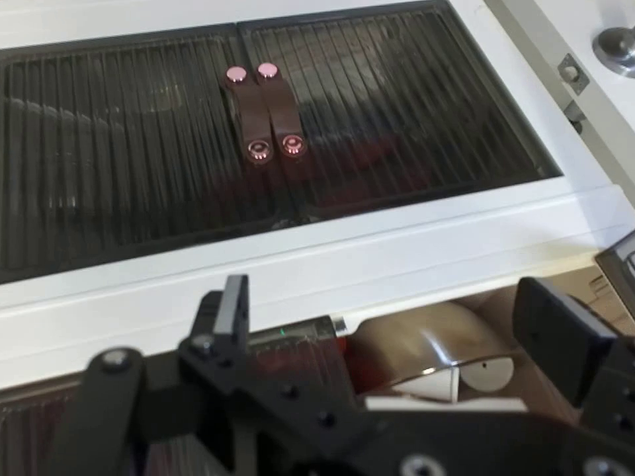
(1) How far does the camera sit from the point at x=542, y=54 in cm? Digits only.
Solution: 74.2
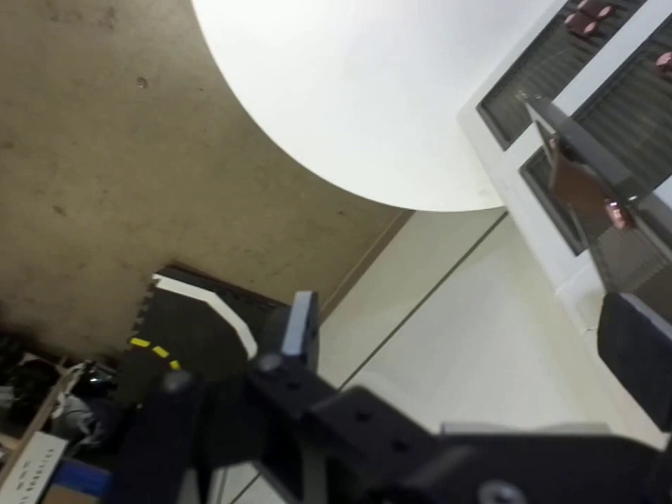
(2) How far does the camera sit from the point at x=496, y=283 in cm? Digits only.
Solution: 108.7
